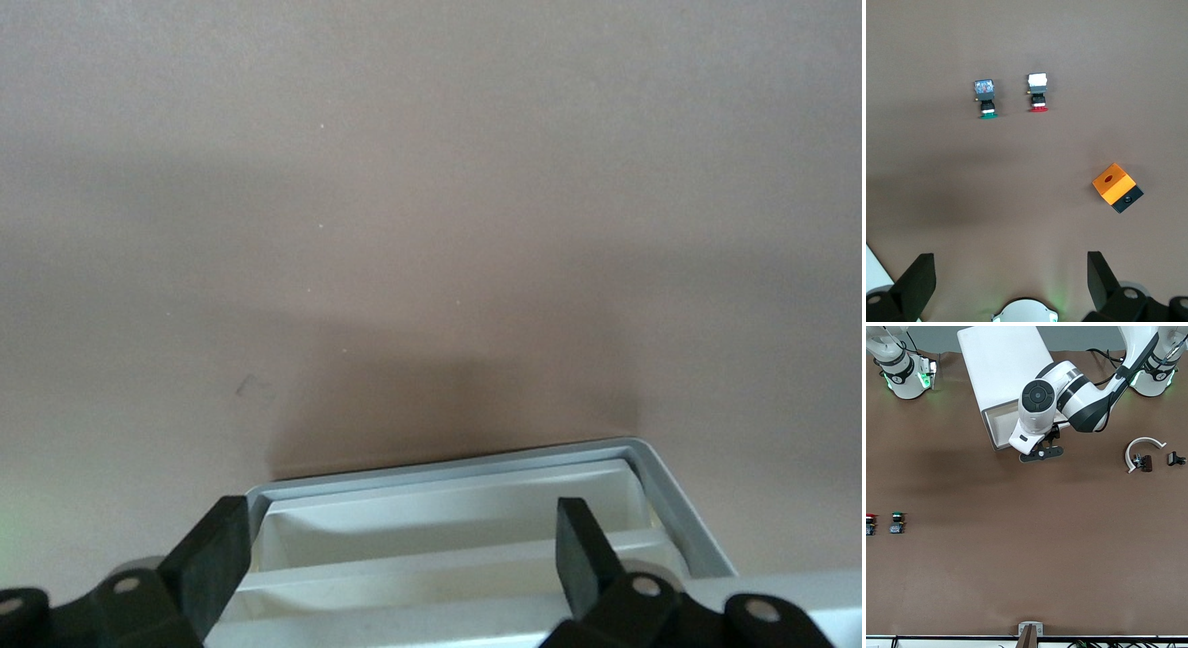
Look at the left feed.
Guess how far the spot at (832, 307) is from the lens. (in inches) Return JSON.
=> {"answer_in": 12.6}
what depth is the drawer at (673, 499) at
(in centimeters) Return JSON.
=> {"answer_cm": 29.8}
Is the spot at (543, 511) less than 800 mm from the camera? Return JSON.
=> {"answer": true}
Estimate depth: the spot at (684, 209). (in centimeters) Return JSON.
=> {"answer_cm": 30.3}
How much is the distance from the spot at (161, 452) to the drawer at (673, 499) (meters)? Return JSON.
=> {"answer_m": 0.346}
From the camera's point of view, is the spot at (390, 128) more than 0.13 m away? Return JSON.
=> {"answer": true}
